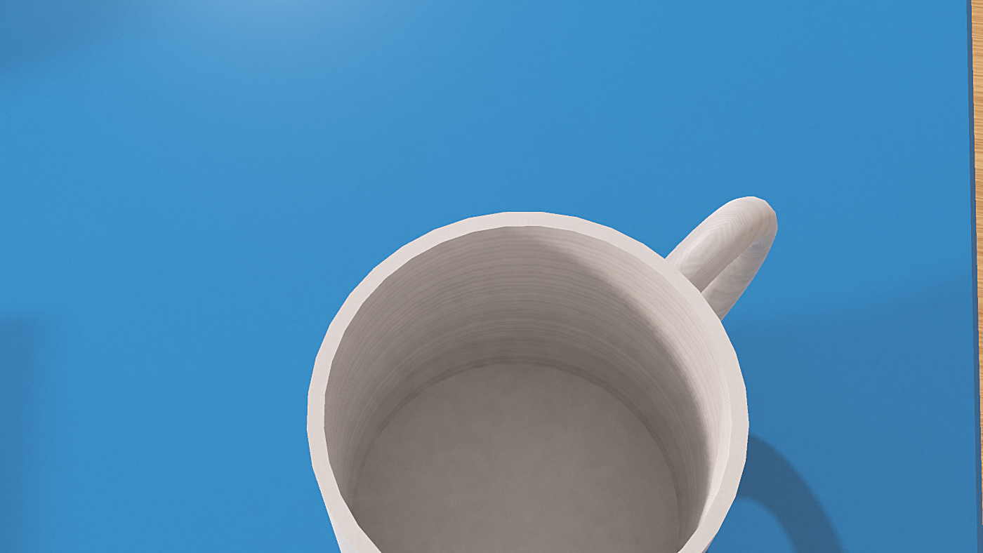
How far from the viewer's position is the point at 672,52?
1.264ft

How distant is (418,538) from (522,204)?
0.089 meters

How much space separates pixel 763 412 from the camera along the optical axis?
1.132 ft

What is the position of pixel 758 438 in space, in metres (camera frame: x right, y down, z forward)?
(0.062, 0.038, 0.342)

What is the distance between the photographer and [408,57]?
1.258 ft

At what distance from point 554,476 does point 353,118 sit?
107 millimetres

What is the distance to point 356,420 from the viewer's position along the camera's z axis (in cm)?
30.7

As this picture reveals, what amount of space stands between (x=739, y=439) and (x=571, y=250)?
0.050 meters

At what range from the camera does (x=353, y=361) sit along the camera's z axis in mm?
285

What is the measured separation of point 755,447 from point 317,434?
0.123 metres

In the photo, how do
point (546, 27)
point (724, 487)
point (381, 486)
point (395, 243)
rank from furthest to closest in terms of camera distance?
point (546, 27)
point (395, 243)
point (381, 486)
point (724, 487)

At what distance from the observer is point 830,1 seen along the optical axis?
39.2 centimetres

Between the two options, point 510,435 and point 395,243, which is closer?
point 510,435

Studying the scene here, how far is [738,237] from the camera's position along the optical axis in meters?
0.289

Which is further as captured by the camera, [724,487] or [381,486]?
[381,486]

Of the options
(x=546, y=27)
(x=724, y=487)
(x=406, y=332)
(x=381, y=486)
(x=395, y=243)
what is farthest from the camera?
(x=546, y=27)

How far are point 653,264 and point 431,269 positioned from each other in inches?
1.68

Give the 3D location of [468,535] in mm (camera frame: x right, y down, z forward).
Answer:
(-5, 58, 328)

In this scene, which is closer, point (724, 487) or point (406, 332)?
point (724, 487)

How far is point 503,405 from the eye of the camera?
341 millimetres

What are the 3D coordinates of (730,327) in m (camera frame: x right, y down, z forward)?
(0.057, 0.012, 0.354)

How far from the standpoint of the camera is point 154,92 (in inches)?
14.90

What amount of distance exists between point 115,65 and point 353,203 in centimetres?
7.4
